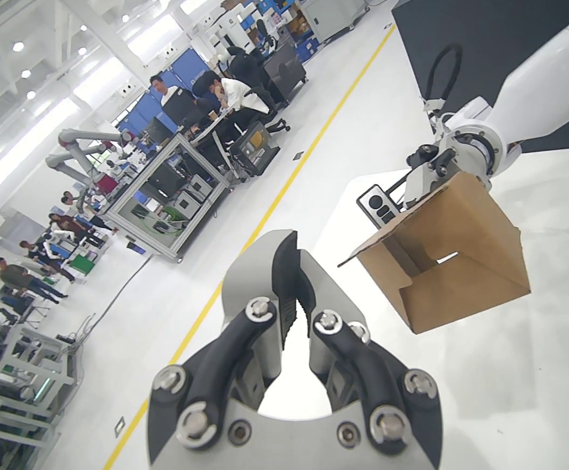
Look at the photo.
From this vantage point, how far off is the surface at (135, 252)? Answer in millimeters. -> 4470
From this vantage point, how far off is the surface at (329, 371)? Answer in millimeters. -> 83
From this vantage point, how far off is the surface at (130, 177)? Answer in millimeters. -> 3040
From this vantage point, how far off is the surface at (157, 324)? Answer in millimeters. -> 2461
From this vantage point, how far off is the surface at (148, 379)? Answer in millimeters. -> 1988
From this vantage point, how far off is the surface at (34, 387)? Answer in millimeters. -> 2695
